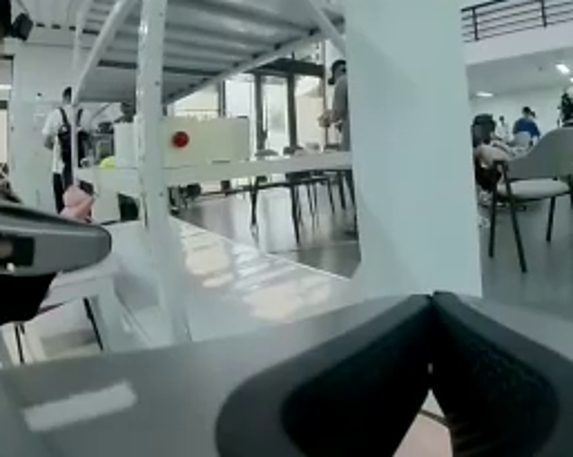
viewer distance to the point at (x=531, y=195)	150.4 cm.
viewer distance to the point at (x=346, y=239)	278.6 cm.
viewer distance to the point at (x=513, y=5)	409.4 cm.
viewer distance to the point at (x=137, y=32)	94.9 cm.
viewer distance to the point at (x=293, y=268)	129.9 cm.
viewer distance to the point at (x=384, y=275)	79.5 cm.
